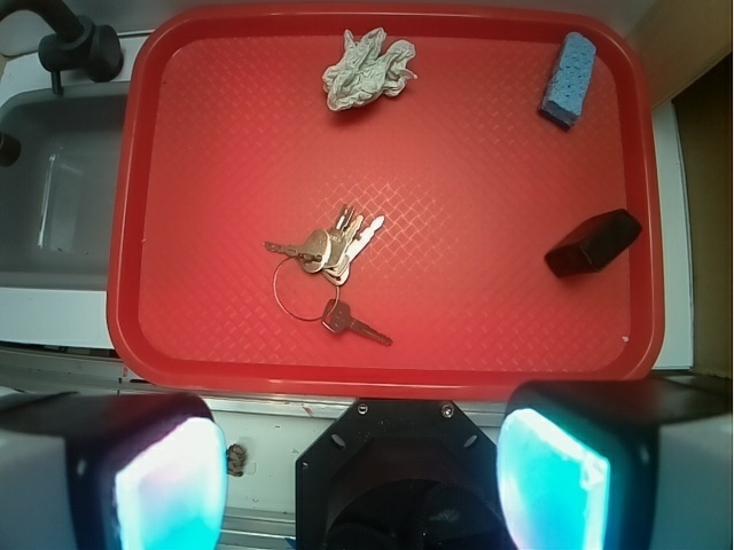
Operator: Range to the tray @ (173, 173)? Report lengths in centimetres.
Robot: roughly 29.8 centimetres
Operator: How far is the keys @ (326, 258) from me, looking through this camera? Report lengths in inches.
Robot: roughly 11.2 inches
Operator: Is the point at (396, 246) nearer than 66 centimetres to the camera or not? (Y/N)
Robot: Y
